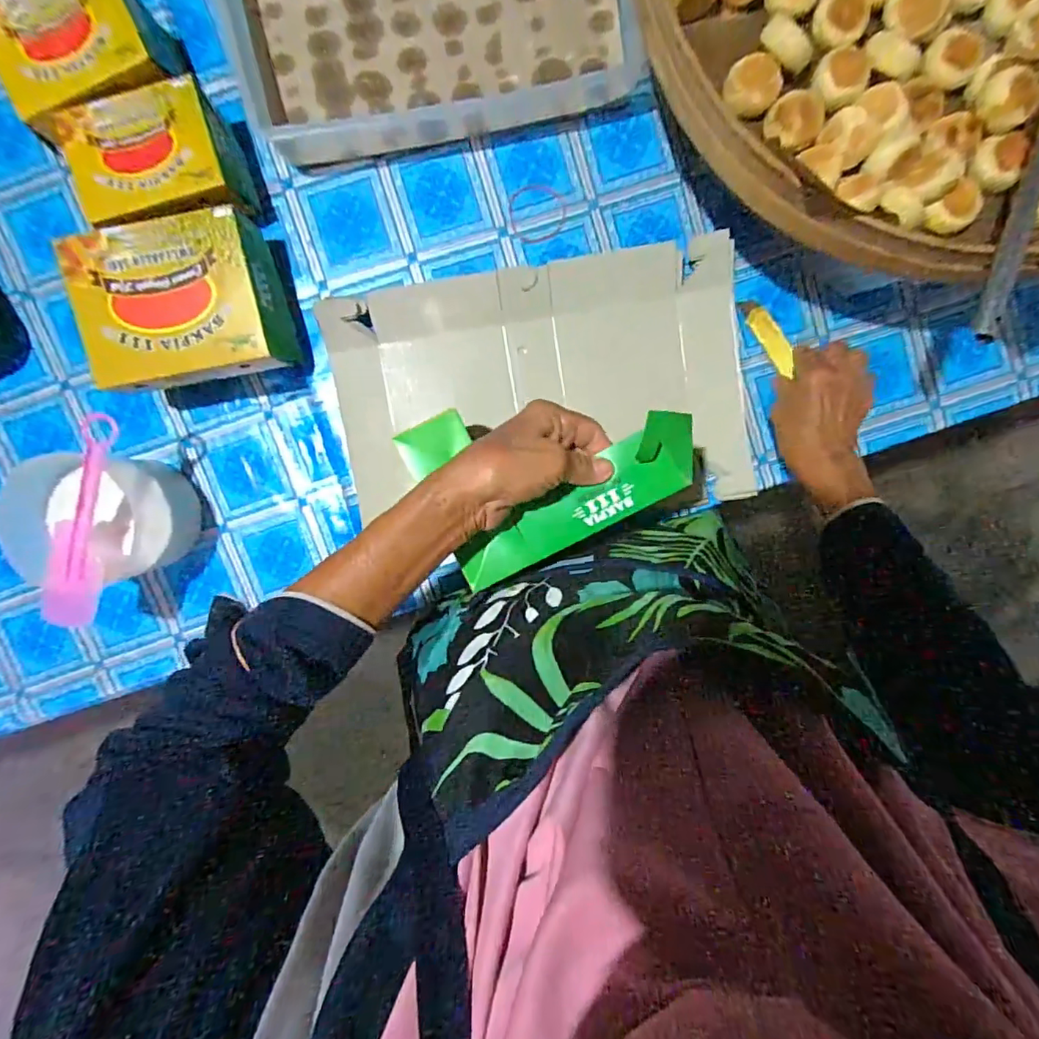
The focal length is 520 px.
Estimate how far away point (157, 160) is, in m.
0.435
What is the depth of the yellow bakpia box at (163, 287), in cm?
49.7
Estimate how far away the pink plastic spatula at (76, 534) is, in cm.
47.0
